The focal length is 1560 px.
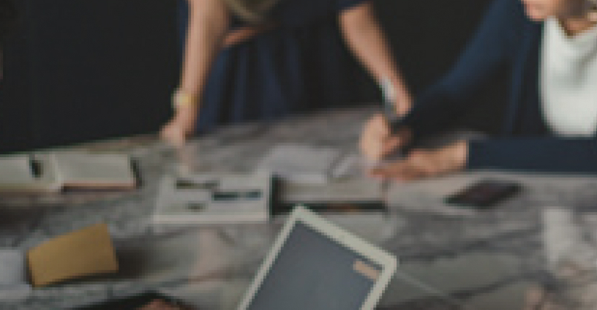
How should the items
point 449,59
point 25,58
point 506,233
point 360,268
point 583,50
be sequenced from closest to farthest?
point 360,268 → point 506,233 → point 583,50 → point 25,58 → point 449,59

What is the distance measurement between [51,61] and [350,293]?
94.8 inches

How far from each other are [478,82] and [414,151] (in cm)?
44

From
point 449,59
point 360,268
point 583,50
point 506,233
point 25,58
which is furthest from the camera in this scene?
point 449,59

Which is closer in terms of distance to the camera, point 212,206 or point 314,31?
point 212,206

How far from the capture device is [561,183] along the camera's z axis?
308 centimetres

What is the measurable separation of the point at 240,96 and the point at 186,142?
47cm

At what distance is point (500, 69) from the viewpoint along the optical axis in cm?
365

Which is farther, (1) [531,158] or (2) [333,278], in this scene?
(1) [531,158]

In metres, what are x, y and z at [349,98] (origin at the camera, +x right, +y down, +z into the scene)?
(0.13, -0.15, 4.03)

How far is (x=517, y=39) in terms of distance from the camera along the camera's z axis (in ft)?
11.7

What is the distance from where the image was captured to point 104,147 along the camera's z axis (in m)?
3.38

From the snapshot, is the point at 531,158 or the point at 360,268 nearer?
the point at 360,268

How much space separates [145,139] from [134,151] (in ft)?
0.35

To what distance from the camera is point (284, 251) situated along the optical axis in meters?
2.38

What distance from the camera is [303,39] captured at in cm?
388

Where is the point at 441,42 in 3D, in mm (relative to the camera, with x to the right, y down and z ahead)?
(484, -380, 5251)

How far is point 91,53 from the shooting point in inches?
179

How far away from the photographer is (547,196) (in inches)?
118

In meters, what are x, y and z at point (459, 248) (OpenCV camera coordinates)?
(0.28, 0.16, 2.73)

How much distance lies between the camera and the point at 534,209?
2.93 meters

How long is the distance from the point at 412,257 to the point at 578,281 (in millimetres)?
304

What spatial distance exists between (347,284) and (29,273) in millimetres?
616
